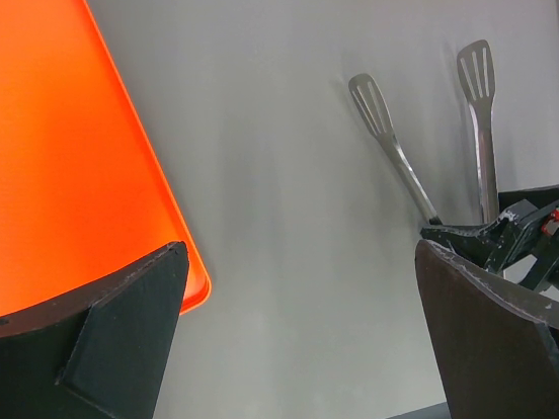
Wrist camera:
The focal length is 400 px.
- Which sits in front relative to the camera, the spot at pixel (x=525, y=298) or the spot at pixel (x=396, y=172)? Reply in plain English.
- Of the spot at pixel (x=525, y=298) and the spot at pixel (x=396, y=172), nearest the camera position is the spot at pixel (x=525, y=298).
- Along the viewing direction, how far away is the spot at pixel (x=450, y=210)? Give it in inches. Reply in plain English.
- The spot at pixel (x=450, y=210) lies at roughly 14.9 inches from the camera.
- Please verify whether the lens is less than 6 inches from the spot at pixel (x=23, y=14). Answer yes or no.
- no
